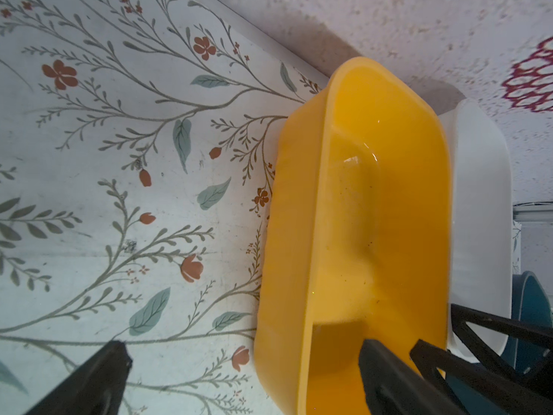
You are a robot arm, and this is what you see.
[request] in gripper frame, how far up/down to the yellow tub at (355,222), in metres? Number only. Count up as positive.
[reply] -0.029
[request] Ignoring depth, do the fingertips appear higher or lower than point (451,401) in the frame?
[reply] higher
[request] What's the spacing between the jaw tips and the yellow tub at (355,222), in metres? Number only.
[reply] 0.182
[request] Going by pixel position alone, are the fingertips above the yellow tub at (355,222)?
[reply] no
